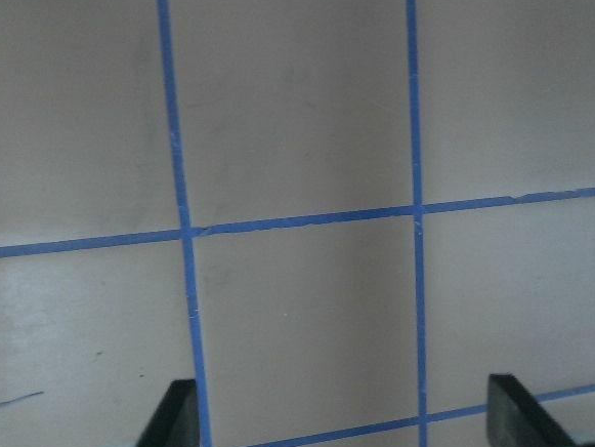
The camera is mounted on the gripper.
From the viewpoint of this photo, the spot at pixel (3, 184) is 43.2 cm away.
Of the spot at pixel (547, 427) and the spot at pixel (508, 197), the shallower in depth is the spot at pixel (547, 427).
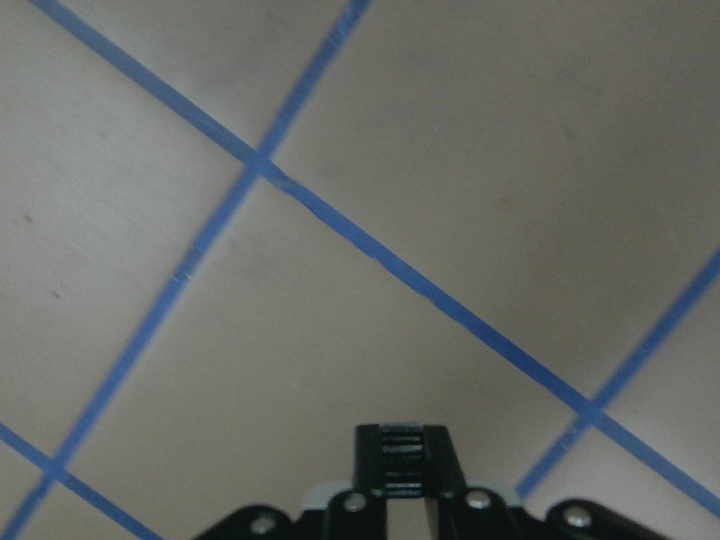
From the viewpoint of this photo, the spot at pixel (356, 495) is 11.4 cm away.
Of the spot at pixel (369, 83) and the spot at pixel (596, 523), the shallower in depth is the spot at pixel (596, 523).
